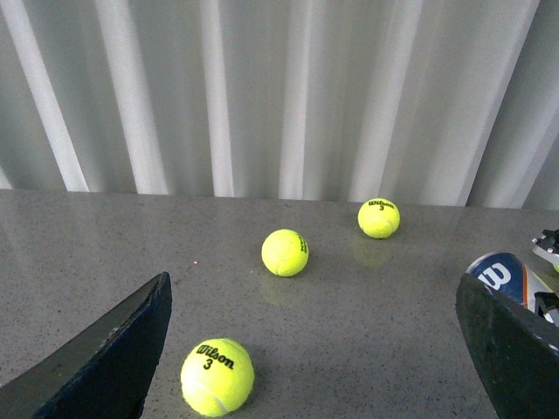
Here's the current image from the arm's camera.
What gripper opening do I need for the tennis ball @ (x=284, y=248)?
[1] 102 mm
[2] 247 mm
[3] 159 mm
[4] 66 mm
4
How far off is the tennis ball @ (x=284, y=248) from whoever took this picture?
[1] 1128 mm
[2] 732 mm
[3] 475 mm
3
